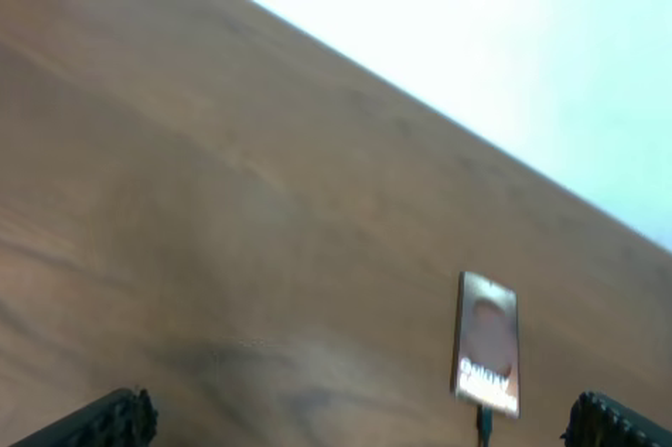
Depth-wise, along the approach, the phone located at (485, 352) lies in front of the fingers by 324 mm.
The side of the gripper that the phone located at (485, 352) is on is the right.
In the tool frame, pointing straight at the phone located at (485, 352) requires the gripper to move down.
